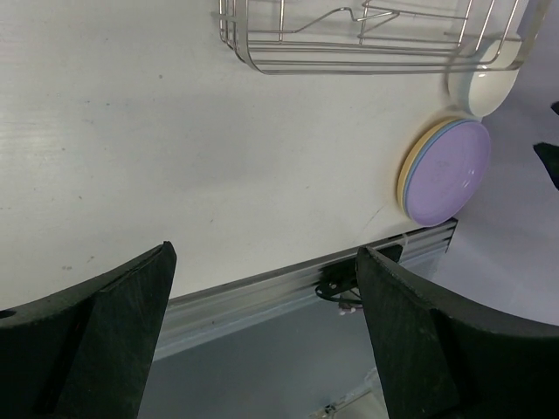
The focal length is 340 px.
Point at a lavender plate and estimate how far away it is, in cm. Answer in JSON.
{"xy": [445, 179], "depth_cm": 63.1}
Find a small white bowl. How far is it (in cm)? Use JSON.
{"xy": [478, 92], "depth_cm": 49.0}
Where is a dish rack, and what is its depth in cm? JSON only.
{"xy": [280, 37], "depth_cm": 36.7}
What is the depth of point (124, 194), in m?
0.360
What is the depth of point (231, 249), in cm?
47.3
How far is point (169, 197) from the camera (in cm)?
38.9
